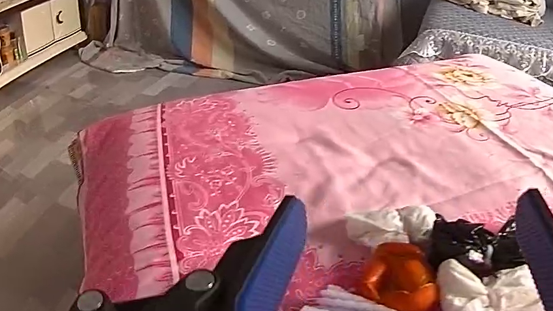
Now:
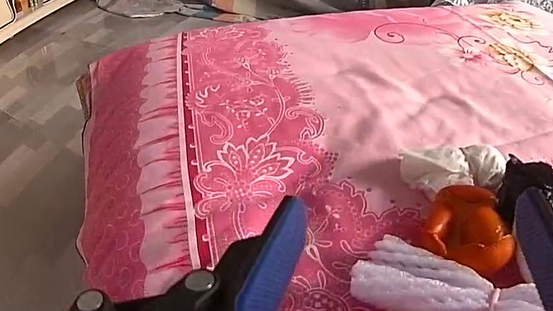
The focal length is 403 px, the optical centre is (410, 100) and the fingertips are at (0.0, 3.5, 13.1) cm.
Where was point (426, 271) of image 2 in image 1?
out of view
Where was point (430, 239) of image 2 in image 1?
[365, 287]
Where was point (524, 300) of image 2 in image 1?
out of view
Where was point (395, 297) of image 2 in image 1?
out of view
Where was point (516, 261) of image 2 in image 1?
[440, 303]
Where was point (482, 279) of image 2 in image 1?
out of view
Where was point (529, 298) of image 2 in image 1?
out of view
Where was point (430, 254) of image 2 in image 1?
[365, 300]
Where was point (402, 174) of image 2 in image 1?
[348, 233]
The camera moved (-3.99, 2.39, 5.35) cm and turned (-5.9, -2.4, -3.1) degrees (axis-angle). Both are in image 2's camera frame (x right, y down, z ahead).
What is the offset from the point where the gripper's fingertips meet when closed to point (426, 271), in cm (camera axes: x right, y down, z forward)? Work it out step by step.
In image 1: out of view, so can't triangulate
Depth ≈ 20.7 cm
Right of the camera ≈ 0.9 cm
Down from the camera ≈ 9.4 cm
From the fingertips = (right, down, depth) - fingertips = (0.9, 9.4, 20.7) - (0.0, 3.5, 13.1) = (0.9, 5.9, 7.6) cm
Is that point where the fingertips would close? no
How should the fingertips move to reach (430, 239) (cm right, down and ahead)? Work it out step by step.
In image 1: (365, 287)
Lens distortion: too large to triangulate
Depth ≈ 23.4 cm
Right of the camera ≈ 1.2 cm
Down from the camera ≈ 8.5 cm
From the fingertips = (right, down, depth) - fingertips = (1.2, 8.5, 23.4) - (0.0, 3.5, 13.1) = (1.2, 5.0, 10.3) cm
Is that point where the fingertips would close? no
